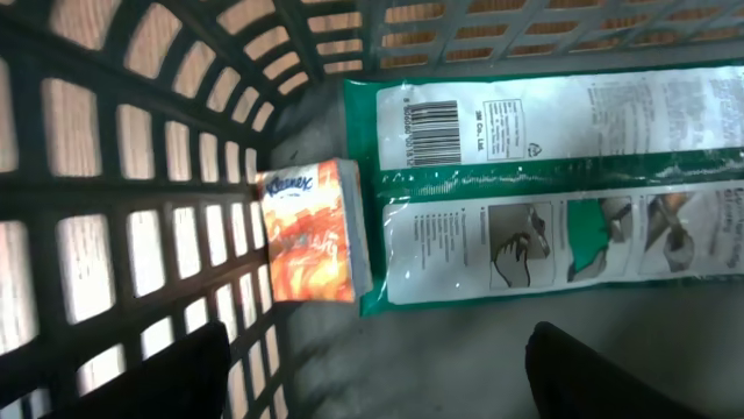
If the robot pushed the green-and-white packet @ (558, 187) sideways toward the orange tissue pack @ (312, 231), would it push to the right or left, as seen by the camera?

left

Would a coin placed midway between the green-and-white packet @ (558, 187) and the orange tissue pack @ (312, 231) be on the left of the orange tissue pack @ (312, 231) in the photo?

no

